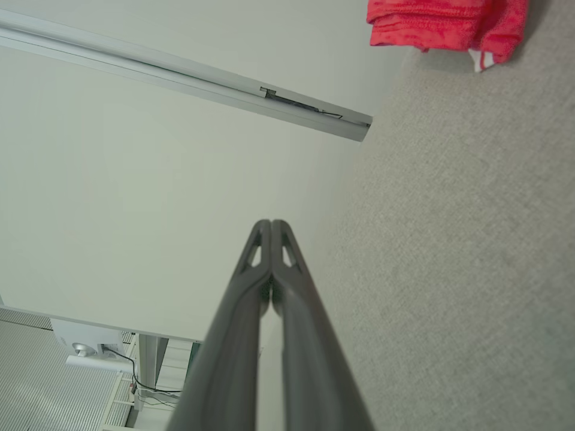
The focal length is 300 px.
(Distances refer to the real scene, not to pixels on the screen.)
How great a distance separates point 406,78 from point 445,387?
294mm

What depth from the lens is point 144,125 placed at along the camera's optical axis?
26.35 inches

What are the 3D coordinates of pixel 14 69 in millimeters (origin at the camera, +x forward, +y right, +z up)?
(585, -594, 317)

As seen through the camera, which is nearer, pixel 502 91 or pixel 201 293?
pixel 502 91

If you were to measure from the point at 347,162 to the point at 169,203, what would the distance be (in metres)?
0.489

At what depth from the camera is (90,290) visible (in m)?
1.027

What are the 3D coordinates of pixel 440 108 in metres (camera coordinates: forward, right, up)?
(0.239, 0.124, 0.087)

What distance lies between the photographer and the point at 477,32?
0.181 meters

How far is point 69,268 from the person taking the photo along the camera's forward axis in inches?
37.57

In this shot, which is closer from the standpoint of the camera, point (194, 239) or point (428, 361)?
point (428, 361)

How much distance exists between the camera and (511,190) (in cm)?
16.3

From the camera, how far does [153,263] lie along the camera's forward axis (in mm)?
946

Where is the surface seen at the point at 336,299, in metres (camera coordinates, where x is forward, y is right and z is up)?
(0.337, 0.056, -0.094)

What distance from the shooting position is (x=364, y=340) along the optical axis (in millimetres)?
263

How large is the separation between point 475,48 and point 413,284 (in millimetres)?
163

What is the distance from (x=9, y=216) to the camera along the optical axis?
2.688 feet

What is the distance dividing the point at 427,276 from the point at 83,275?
112.0 cm

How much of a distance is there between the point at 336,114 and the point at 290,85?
12.7cm

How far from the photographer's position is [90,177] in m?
0.748

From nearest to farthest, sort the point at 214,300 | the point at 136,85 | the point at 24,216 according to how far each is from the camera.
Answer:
1. the point at 136,85
2. the point at 24,216
3. the point at 214,300

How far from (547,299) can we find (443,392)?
3.28 inches

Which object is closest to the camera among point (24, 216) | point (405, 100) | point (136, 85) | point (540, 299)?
point (540, 299)
